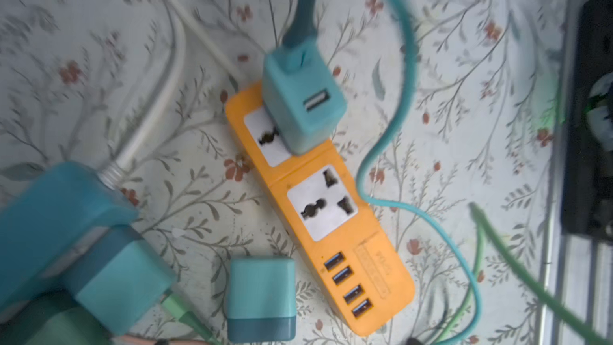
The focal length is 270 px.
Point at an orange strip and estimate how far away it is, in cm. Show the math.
Pixel: (321, 211)
Endpoints: (250, 87), (388, 320)
Apparent size = √((388 − 250)² + (320 − 87)²) = 271 px
Real size ≈ 15.6 cm
Depth = focal length × real size ÷ apparent size = 270 × 15.6 ÷ 271 = 15.5 cm
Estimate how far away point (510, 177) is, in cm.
21.3
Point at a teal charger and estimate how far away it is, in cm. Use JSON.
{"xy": [302, 106], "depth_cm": 11.7}
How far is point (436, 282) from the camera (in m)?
0.198
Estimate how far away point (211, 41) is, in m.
0.190
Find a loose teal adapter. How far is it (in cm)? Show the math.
Pixel: (260, 297)
Endpoints: (224, 300), (295, 298)
Apparent size = √((295 − 224)² + (300 − 298)²) = 71 px
Real size ≈ 4.2 cm
Depth = focal length × real size ÷ apparent size = 270 × 4.2 ÷ 71 = 16.0 cm
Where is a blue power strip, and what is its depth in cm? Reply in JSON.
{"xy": [8, 232], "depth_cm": 12.1}
